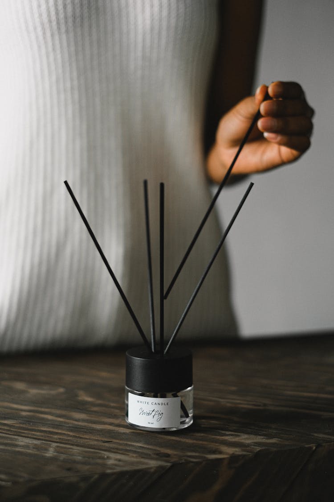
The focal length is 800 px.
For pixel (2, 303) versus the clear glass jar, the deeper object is pixel (2, 303).
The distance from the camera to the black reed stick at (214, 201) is 0.737m.
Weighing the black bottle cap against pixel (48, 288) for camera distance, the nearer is the black bottle cap.
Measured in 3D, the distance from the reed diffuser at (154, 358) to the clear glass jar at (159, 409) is 0.045m.
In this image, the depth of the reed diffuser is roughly 0.700m.
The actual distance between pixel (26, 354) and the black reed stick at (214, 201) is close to 0.371m.
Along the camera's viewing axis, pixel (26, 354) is 0.983m out.
